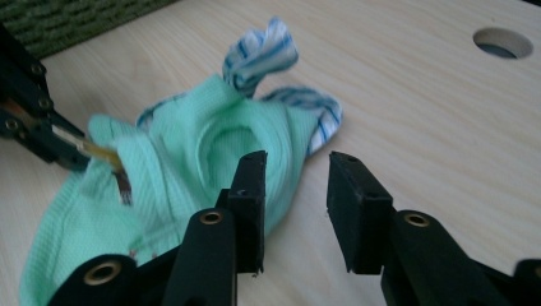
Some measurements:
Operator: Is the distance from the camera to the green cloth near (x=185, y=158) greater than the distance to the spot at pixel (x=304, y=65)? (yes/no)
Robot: No.
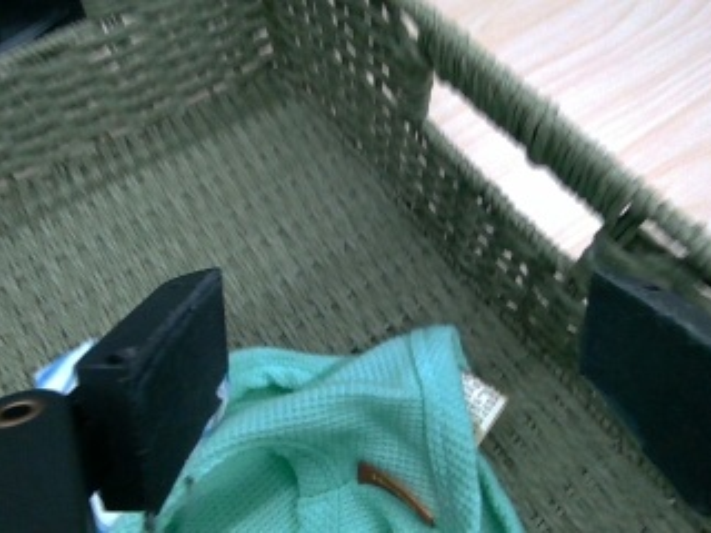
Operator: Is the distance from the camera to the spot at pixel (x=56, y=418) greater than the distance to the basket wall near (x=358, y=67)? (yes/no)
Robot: No.
